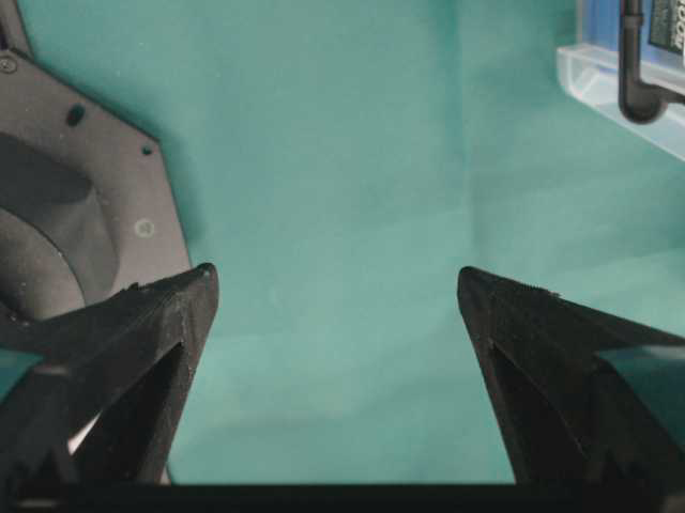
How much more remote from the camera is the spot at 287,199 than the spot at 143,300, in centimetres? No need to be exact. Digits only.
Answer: 29
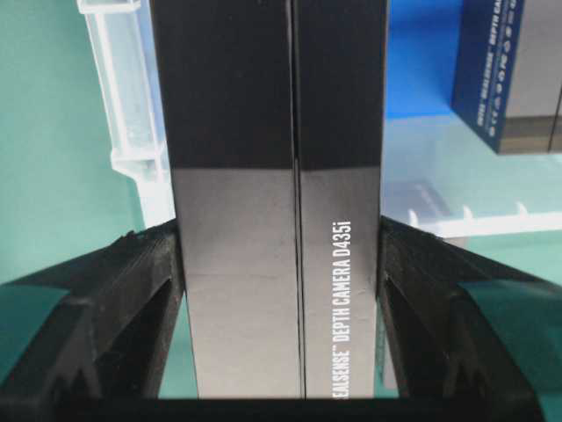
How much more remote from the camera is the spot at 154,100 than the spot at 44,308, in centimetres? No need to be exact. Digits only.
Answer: 17
